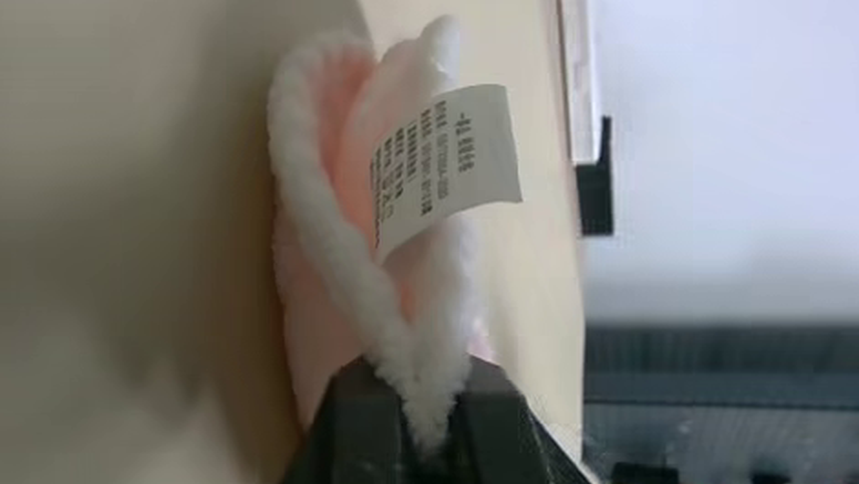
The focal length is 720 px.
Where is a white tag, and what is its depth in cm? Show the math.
Location: (444, 170)
Edge pixels: (372, 190), (513, 134)
Span in pixels = sqrt((513 - 372)**2 + (190 - 134)**2) = 152 px
True span ~ 2.1 cm
Depth = focal length * true span / span in pixels = 720 * 2.1 / 152 = 9.9 cm
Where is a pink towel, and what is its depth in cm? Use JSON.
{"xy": [343, 234], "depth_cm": 9.3}
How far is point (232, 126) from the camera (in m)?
0.105
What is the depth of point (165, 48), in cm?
9.1
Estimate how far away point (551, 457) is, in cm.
7.2
